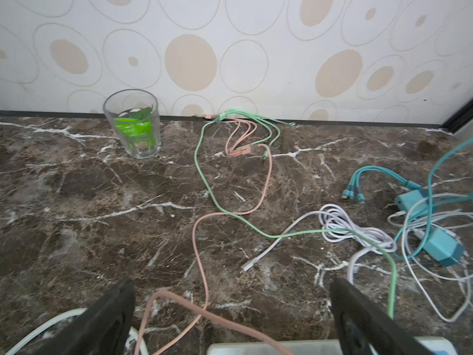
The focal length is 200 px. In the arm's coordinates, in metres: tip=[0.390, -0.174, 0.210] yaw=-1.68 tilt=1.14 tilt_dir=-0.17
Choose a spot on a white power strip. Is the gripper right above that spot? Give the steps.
White power strip: pixel (437, 344)
Going straight down, the gripper lands at: (213, 322)
Gap right in the picture ≈ 0.272 m
Gap up in the picture ≈ -0.021 m
Picture right, in the arm's axes = (cos(yaw), sin(yaw)) = (cos(-1.68), sin(-1.68)) = (-0.109, -0.994)
Picture up, in the arm's axes = (-sin(yaw), cos(yaw)) = (0.994, -0.109)
Move = gap right · picture right + gap up · picture up = 0.272 · (-0.109, -0.994) + (-0.021) · (0.994, -0.109) = (-0.051, -0.268) m
Target = tip + move = (0.390, -0.174) + (-0.051, -0.268) = (0.339, -0.442) m
Length of the move = √((-0.051)² + (-0.268)²) = 0.273 m
Lined up (within 0.02 m)? 0.273 ≥ 0.02, so no
